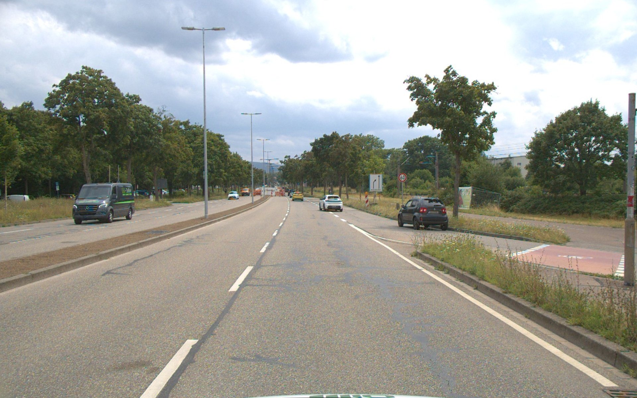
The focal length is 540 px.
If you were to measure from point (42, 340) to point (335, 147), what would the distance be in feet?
235

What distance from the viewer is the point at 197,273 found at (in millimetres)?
10248

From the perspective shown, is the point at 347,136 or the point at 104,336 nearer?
the point at 104,336

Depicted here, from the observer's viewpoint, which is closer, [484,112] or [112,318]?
[112,318]

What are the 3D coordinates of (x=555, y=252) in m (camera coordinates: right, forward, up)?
(7.01, 16.19, -1.62)

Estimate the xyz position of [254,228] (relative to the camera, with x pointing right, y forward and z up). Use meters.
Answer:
(-3.07, 23.86, -1.40)

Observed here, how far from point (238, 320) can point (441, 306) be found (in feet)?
9.45

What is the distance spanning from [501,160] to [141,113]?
42.7m

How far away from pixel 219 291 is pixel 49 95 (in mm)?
43780

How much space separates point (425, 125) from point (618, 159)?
3379 cm

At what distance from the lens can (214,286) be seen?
8.96 m

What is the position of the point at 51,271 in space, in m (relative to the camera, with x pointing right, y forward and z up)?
(-4.91, 9.69, -1.31)

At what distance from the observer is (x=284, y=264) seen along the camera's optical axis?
1188cm

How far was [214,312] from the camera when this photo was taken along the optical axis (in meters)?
6.98

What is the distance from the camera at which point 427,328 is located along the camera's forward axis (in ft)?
20.5

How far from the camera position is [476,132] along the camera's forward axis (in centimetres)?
2843

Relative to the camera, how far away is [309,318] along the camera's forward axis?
6612 millimetres

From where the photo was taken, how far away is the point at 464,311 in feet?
23.8

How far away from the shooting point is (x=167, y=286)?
8984mm

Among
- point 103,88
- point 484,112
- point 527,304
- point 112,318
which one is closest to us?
point 112,318

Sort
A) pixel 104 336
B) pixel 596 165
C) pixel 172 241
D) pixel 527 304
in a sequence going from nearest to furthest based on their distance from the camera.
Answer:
1. pixel 104 336
2. pixel 527 304
3. pixel 172 241
4. pixel 596 165

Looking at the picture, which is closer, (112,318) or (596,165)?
(112,318)

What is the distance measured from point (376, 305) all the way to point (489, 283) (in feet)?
7.99
